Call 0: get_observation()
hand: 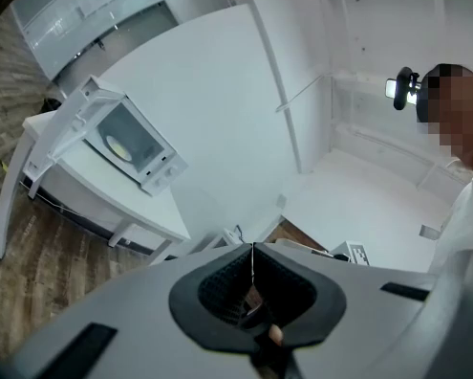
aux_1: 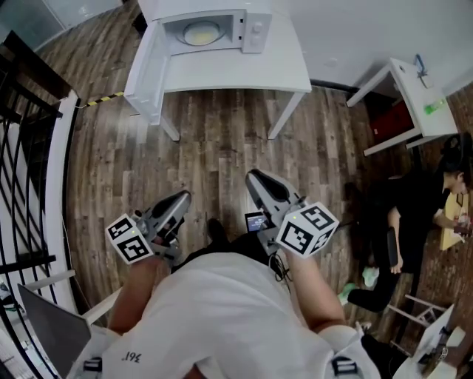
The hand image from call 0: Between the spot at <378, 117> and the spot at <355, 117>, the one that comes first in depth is the spot at <378, 117>.
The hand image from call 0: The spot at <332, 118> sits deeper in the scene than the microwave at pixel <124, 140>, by 3.7 feet.
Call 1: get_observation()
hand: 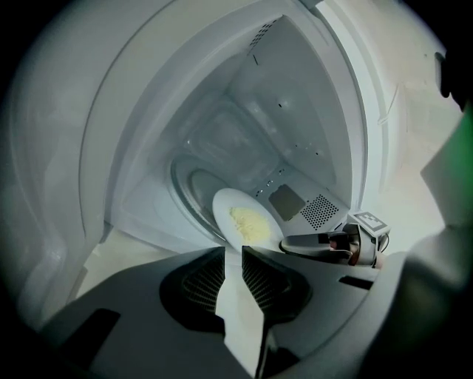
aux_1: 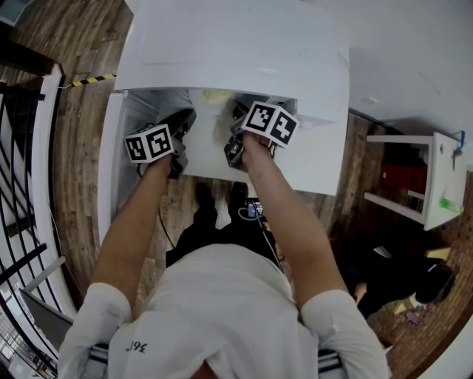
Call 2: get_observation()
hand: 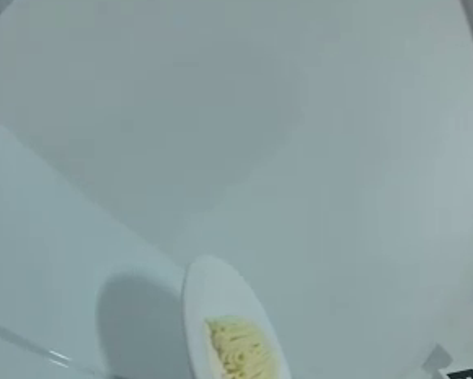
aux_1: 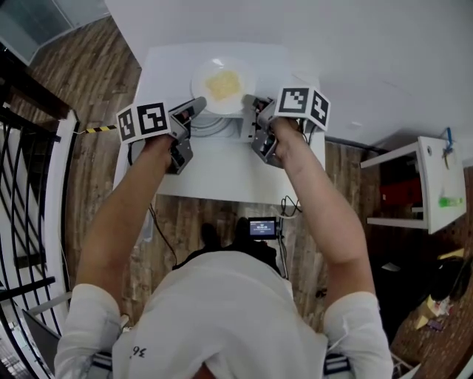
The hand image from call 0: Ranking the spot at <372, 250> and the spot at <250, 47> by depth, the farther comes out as the spot at <372, 250>.
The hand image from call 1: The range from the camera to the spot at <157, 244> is 0.3 feet.
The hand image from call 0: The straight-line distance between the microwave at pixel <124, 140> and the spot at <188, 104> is 1.6 feet.
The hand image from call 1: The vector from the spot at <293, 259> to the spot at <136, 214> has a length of 0.5 feet.
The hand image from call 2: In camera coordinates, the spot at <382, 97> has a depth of 1.8 feet.
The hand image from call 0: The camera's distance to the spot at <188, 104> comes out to 3.0 feet.
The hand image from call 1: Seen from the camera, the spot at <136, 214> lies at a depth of 0.3 feet.
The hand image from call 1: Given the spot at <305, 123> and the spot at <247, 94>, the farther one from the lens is the spot at <247, 94>.
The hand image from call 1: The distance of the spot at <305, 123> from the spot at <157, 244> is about 0.8 feet.
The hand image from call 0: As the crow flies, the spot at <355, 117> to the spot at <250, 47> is 6.5 feet.
